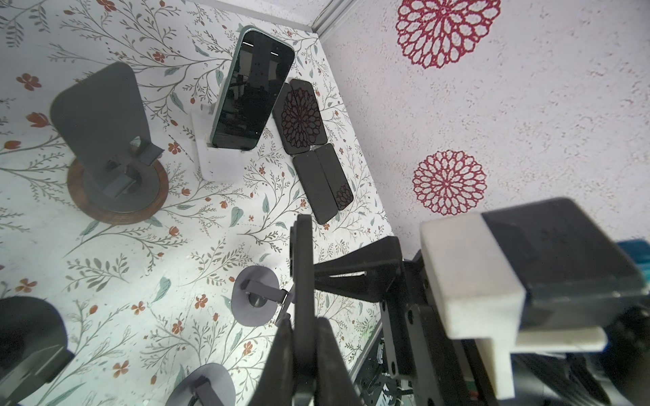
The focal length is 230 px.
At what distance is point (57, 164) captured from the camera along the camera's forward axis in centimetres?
24.0

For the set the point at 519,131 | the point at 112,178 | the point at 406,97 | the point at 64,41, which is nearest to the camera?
the point at 112,178

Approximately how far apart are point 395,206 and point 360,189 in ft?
0.596

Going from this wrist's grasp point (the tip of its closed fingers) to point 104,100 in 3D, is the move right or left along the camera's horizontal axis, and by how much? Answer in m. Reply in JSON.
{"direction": "left", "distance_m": 0.148}

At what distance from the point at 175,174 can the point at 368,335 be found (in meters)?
0.495

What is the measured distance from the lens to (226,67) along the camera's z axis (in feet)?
1.357

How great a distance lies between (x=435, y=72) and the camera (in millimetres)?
554

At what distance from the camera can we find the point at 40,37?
9.96 inches

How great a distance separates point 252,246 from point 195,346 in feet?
0.469

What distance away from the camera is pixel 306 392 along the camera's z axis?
7.1 centimetres

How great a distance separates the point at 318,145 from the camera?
539 millimetres

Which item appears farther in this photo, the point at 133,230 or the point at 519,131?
the point at 519,131

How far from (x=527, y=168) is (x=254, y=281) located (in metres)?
0.619

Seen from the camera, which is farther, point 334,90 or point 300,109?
point 334,90

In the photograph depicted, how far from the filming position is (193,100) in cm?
35.8

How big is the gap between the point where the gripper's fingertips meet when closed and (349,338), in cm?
44.4

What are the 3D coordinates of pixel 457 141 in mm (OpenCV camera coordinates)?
(383, -141, 571)

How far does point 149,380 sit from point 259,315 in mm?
144

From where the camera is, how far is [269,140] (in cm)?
44.4

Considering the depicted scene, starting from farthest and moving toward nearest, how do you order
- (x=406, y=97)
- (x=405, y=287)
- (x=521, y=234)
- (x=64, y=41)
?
(x=406, y=97), (x=64, y=41), (x=405, y=287), (x=521, y=234)

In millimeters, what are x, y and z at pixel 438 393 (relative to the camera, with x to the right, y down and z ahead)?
(62, 83, 105)

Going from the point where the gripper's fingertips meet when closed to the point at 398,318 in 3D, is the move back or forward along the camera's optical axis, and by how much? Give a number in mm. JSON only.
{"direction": "forward", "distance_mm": 74}

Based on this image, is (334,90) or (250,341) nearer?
(250,341)

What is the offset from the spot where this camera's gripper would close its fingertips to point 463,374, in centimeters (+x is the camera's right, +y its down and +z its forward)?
(7.9, 3.0, 1.8)

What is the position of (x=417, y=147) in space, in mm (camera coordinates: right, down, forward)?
(313, -141, 632)

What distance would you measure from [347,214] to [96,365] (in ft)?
1.541

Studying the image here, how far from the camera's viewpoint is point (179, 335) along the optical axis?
0.915 feet
